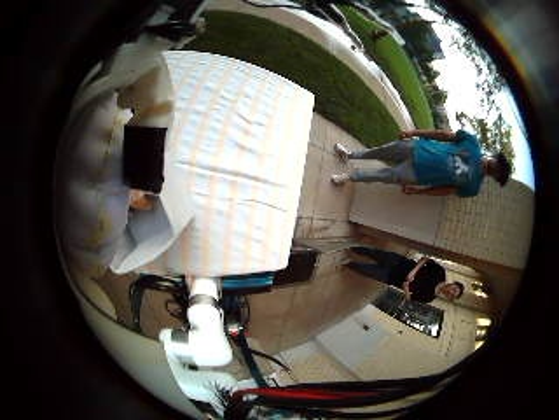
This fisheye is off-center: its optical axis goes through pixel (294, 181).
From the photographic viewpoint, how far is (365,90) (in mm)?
1812

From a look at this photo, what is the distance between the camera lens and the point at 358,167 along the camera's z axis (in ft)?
6.117

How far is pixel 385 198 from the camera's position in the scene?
140.9 centimetres

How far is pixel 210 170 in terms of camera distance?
0.323 meters

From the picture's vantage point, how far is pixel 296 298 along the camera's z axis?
59.14 inches

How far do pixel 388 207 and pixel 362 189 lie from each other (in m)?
0.459

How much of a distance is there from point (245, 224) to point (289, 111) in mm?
416

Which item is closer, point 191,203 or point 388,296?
point 191,203

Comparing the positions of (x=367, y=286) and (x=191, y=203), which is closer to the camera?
(x=191, y=203)

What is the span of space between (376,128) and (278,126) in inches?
98.95

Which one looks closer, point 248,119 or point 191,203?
point 191,203

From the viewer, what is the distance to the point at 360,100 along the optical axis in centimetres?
174.7

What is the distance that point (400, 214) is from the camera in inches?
47.22

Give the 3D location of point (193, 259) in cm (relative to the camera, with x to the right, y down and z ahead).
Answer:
(-29.5, 19.8, 30.9)

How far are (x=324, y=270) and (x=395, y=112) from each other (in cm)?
416.3

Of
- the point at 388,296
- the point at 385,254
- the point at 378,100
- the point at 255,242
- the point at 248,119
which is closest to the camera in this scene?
the point at 248,119

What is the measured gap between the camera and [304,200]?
1.425 m

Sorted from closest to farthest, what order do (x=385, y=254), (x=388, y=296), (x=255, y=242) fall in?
(x=255, y=242), (x=385, y=254), (x=388, y=296)

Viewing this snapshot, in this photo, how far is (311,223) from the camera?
1498mm

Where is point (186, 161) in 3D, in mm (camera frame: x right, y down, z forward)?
(-282, -86, 287)

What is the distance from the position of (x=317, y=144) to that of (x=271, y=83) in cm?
114.2

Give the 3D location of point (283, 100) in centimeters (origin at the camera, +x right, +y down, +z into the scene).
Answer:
(-2.5, -33.6, 40.8)

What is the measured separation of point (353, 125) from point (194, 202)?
2.096m
